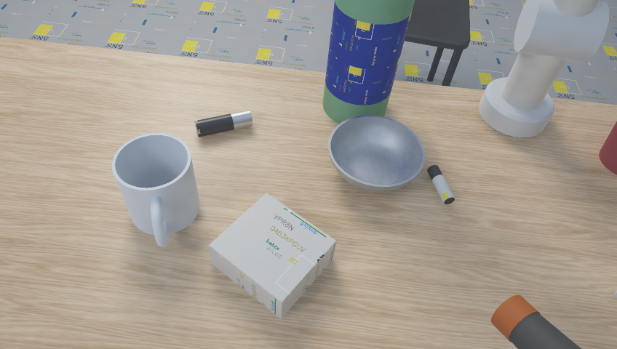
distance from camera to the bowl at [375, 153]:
587 mm
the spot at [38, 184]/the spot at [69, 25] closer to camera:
the spot at [38, 184]
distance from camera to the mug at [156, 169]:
521 mm
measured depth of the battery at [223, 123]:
584 mm
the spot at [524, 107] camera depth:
607 mm
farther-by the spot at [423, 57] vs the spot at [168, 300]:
1818 mm
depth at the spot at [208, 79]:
662 mm
